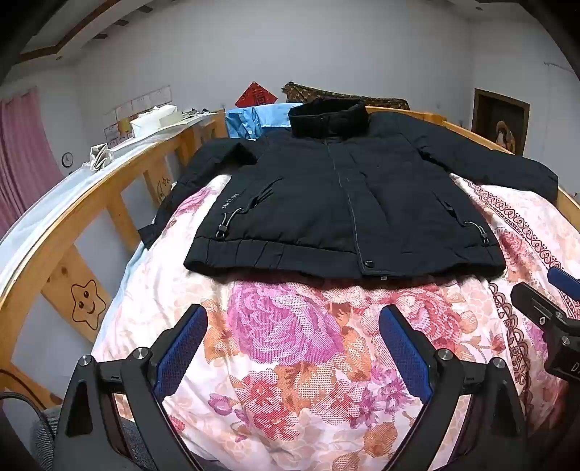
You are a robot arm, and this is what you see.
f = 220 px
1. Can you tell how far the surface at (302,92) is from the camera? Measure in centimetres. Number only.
186.4
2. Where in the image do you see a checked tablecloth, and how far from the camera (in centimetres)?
No checked tablecloth visible
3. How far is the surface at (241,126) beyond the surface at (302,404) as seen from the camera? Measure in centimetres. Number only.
91.3
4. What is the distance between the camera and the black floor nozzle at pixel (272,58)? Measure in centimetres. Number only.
No black floor nozzle visible
